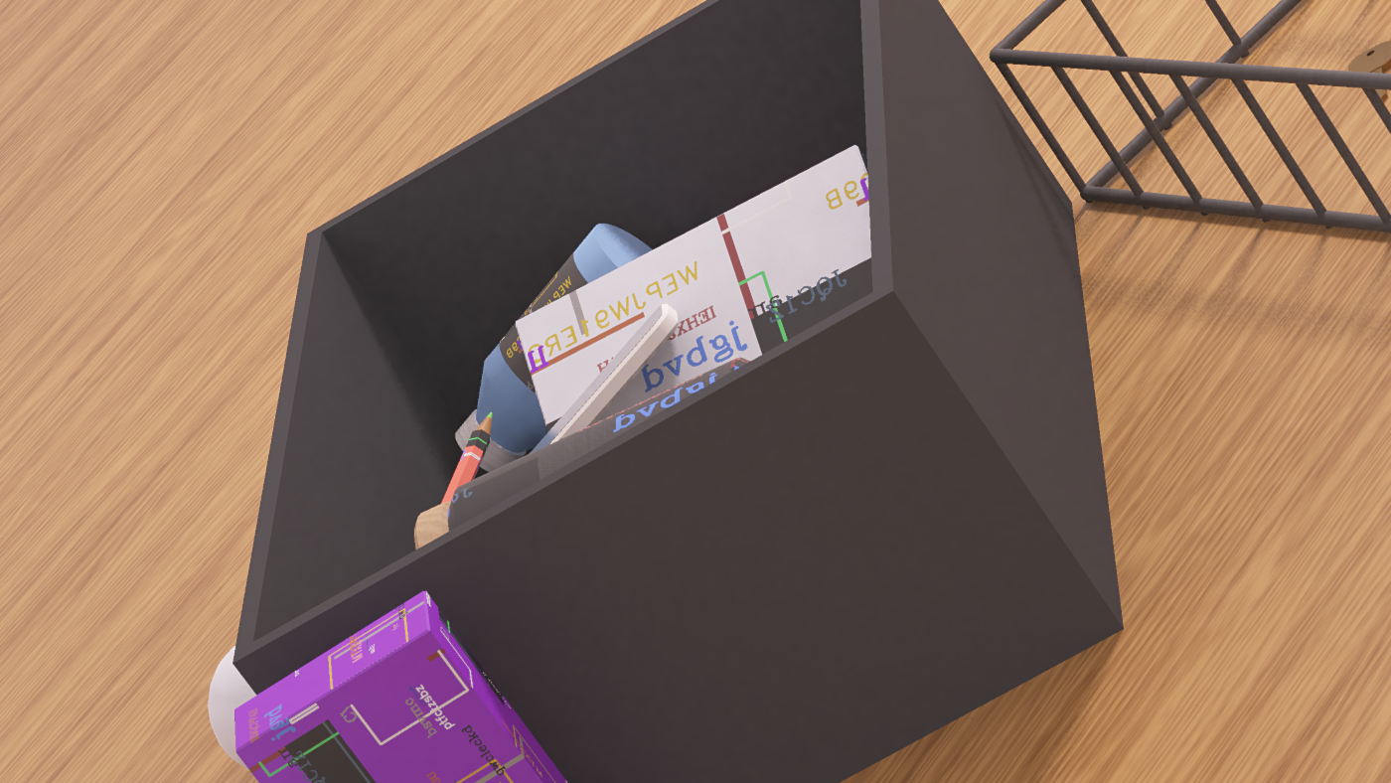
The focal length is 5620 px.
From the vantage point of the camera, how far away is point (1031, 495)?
213.9 cm

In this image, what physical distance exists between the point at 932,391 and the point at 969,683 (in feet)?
0.417

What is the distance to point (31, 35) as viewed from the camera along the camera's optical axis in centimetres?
372.1

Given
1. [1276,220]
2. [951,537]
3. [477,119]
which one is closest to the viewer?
[951,537]

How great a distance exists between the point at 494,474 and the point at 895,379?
180 millimetres

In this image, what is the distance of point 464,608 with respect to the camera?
2.163 meters

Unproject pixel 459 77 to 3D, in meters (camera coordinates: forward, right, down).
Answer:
(3.150, -0.132, -0.176)

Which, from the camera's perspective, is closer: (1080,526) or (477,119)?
(1080,526)

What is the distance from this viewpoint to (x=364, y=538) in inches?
93.00

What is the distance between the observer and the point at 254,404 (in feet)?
9.552

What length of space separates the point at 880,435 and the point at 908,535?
4.4 centimetres

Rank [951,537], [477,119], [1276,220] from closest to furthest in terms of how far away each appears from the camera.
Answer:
1. [951,537]
2. [1276,220]
3. [477,119]

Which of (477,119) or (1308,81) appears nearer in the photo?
(1308,81)

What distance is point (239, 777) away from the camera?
2533mm

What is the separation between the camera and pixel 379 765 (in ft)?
6.940

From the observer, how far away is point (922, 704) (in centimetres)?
218.0

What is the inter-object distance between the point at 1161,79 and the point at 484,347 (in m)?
0.335

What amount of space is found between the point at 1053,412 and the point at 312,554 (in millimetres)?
308

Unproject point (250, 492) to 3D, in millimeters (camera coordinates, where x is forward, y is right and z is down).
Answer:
(2813, -223, 51)

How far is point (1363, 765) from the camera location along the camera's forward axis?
1.979m

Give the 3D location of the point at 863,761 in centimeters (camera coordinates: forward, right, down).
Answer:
(219.1, 6.6, 14.4)

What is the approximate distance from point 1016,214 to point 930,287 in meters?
0.238

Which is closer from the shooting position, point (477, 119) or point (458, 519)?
point (458, 519)
